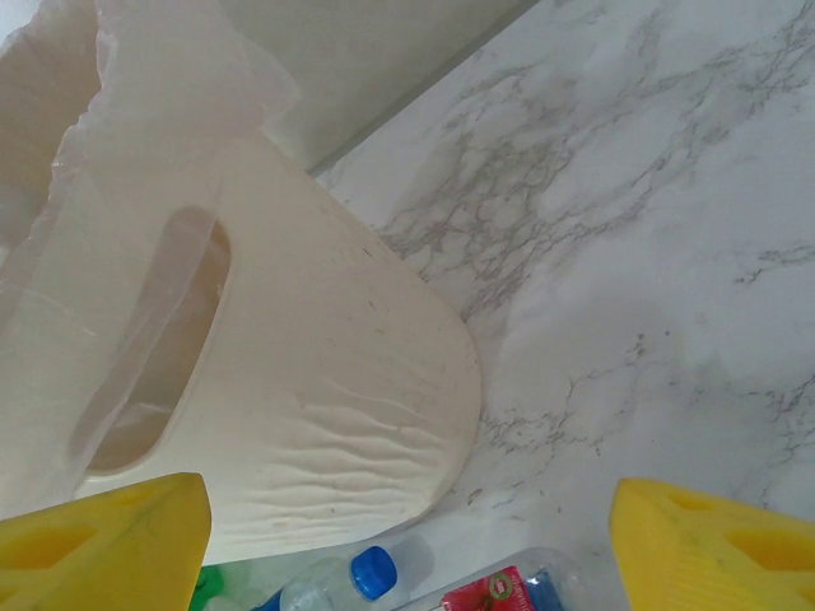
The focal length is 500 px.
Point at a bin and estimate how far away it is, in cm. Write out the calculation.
Pixel: (320, 383)
Edges: (240, 35), (240, 559)
Span in the image = 559 - 35 = 524 px
Real span ≈ 24.4 cm
Distance = focal length × real span / span in the image = 500 × 24.4 / 524 = 23.3 cm
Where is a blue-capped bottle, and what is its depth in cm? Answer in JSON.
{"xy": [371, 570], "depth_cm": 33.4}
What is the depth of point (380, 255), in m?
0.29
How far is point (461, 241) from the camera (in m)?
0.43
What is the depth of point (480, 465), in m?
0.36
